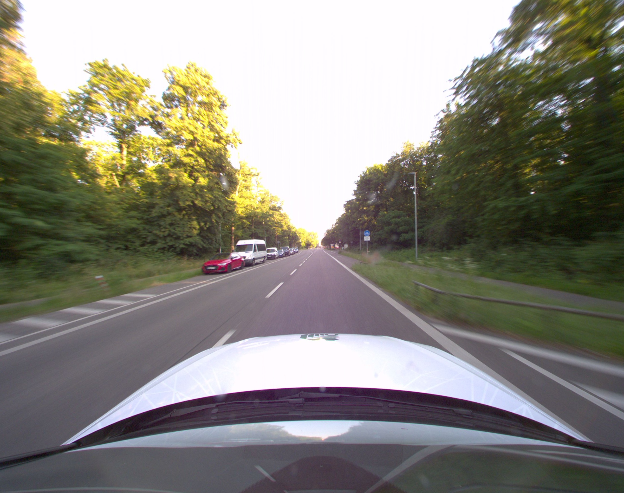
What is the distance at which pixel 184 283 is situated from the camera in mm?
11004

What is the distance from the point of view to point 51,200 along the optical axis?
11.6m

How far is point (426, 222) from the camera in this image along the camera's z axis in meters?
29.6

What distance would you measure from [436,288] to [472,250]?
12.8 meters

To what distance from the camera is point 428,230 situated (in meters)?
24.6

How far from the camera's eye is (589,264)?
26.8 ft

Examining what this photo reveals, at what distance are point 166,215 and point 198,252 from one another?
527 cm

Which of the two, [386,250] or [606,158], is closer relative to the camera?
[606,158]

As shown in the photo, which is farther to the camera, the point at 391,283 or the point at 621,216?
the point at 621,216

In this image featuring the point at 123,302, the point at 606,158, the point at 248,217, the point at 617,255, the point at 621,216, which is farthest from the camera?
the point at 248,217

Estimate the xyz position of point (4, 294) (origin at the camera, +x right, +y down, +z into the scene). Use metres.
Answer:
(-11.67, 1.80, 8.75)

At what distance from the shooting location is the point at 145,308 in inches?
244

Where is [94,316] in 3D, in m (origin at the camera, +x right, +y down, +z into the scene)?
(-5.45, 1.73, 5.73)

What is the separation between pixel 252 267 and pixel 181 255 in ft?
32.7

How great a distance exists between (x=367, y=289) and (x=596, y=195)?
12555mm

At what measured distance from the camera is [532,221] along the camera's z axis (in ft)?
47.2

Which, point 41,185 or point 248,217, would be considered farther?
point 248,217

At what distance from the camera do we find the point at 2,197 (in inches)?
447

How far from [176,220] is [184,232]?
124cm

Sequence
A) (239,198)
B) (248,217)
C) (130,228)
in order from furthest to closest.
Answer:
(248,217) > (239,198) > (130,228)

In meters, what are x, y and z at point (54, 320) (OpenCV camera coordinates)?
(-6.34, 1.80, 5.65)

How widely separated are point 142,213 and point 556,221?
30614mm

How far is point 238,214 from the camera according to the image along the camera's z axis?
129ft
